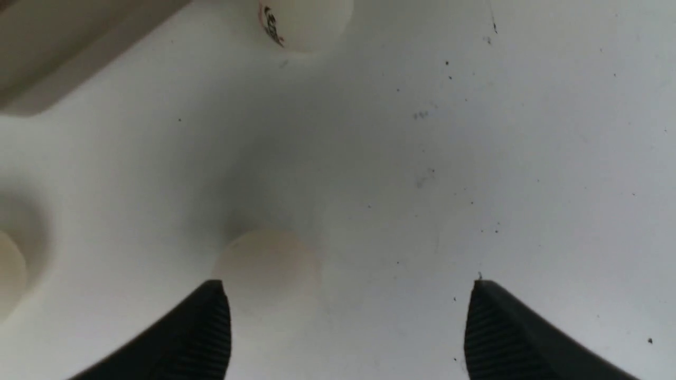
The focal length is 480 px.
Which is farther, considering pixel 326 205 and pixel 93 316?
pixel 326 205

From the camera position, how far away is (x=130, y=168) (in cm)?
18.6

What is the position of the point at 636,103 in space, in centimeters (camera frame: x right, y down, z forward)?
(15.7, -4.9, 25.5)

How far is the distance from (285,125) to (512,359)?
139 mm

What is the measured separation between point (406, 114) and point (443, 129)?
19mm

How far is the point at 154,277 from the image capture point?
7.16 inches

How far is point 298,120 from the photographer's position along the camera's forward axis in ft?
0.677

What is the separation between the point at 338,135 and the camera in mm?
210

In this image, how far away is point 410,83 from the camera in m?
0.223

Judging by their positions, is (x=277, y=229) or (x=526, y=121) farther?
(x=526, y=121)

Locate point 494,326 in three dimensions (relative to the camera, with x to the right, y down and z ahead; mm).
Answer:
(33, 28, 102)

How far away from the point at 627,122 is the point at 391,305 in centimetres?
16.2

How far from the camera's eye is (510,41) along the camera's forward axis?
24.1 centimetres

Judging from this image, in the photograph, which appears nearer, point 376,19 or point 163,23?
point 163,23

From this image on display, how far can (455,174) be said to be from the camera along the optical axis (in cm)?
22.1

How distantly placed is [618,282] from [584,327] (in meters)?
0.030

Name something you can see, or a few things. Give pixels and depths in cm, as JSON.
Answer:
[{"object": "logo ball", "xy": [303, 20], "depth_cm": 18.2}]

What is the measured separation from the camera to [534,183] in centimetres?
23.1
